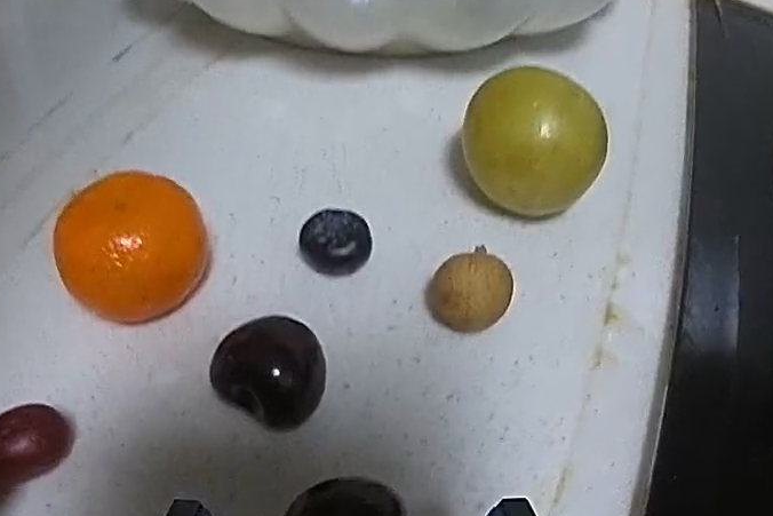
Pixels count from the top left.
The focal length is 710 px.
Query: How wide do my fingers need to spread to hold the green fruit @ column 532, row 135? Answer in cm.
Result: roughly 4.6 cm
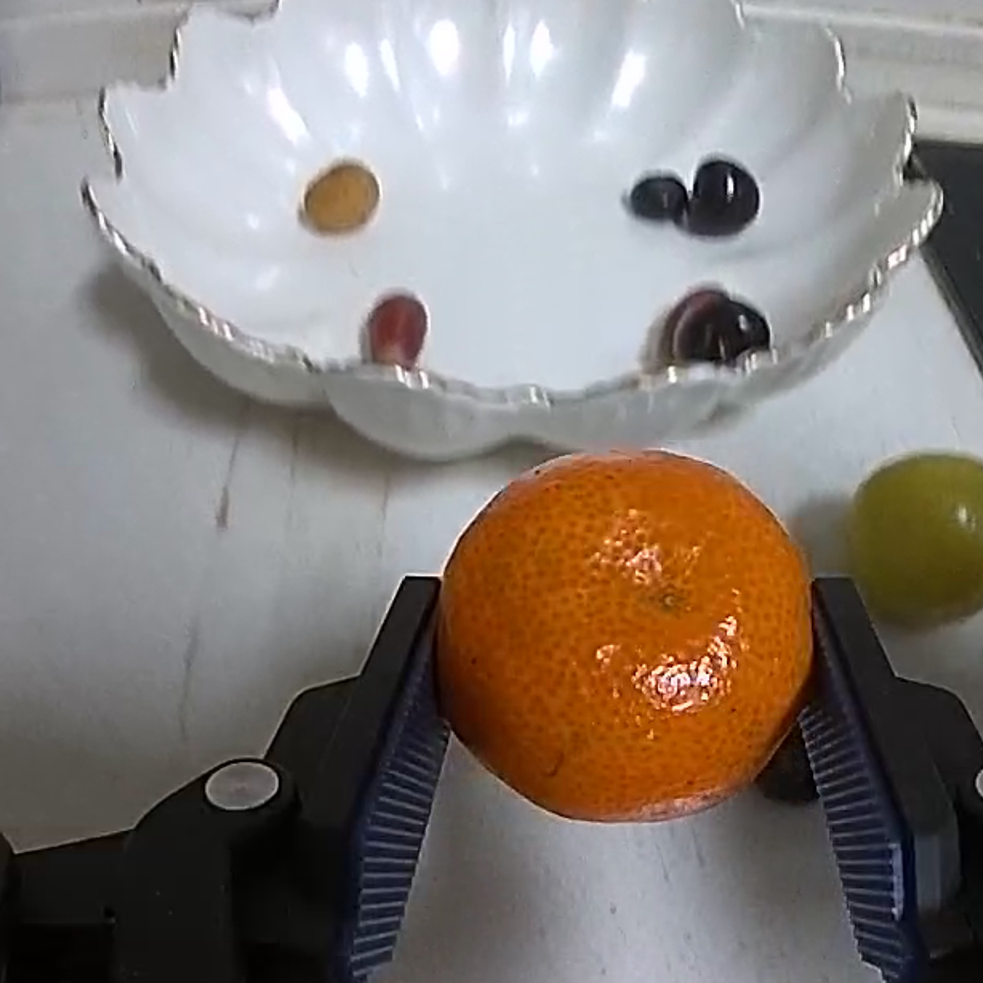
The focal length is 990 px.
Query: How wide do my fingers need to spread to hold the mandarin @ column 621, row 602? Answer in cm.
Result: roughly 4.1 cm
